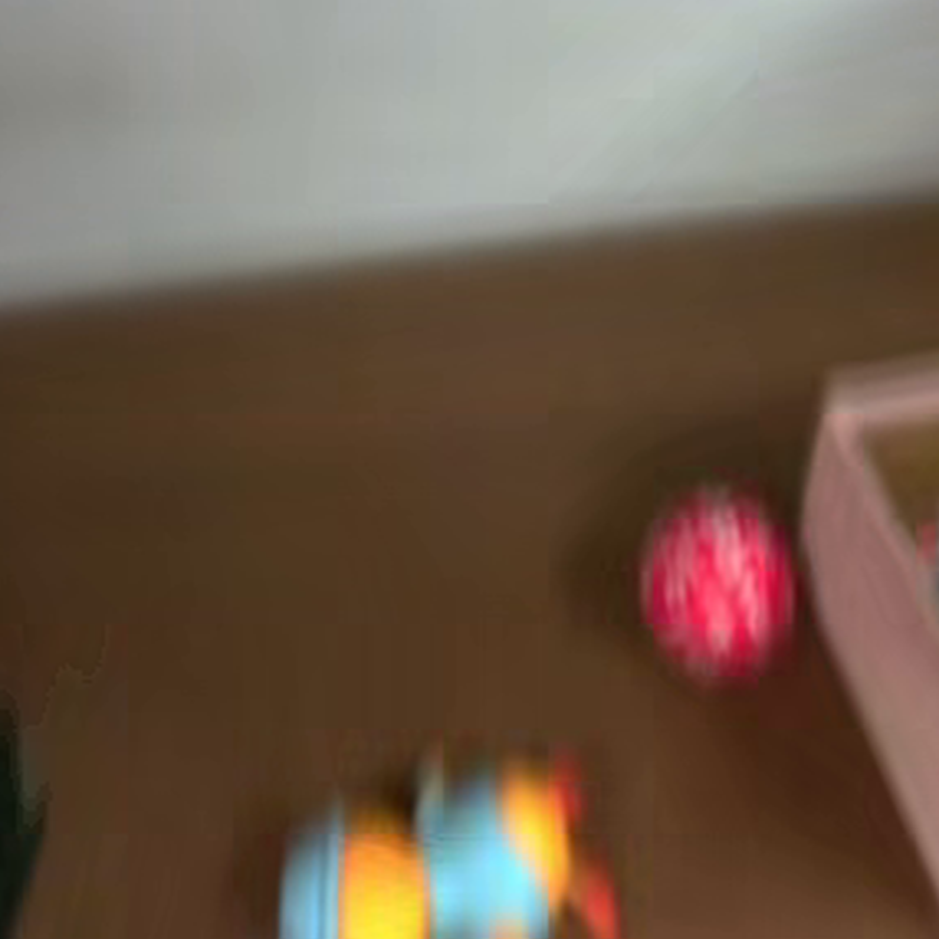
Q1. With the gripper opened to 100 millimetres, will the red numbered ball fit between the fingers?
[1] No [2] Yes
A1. [2] Yes

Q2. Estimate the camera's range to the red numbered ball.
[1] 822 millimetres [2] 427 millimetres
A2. [2] 427 millimetres

